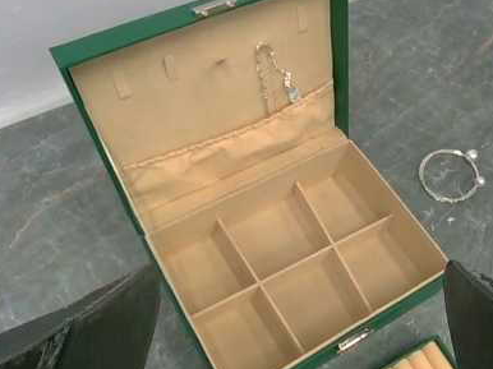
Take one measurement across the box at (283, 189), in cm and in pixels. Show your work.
Actual span ≈ 29.0 cm
Endpoints: (194, 3), (357, 343)
Span in pixels = sqrt((357 - 194)^2 + (343 - 3)^2) = 377 px
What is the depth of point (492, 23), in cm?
71.7
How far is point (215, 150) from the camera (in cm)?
44.6
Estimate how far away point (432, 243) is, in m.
0.457
